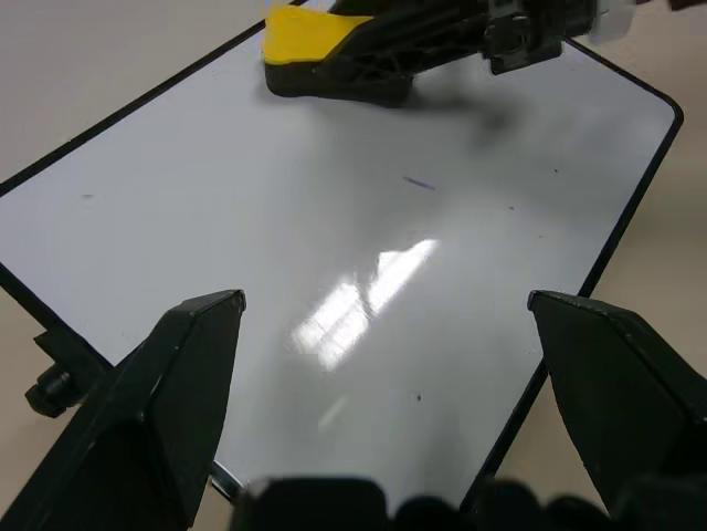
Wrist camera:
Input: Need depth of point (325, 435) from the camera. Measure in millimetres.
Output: The depth is 128 millimetres.
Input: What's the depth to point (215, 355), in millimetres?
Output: The depth is 84 millimetres.
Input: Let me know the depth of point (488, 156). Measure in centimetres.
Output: It's 19.3 centimetres away.
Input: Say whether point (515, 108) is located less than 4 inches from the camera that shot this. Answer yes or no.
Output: no
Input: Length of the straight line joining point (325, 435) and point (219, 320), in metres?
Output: That's roughly 0.060 metres.
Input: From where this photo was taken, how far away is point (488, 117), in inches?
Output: Roughly 8.1 inches from the viewpoint.
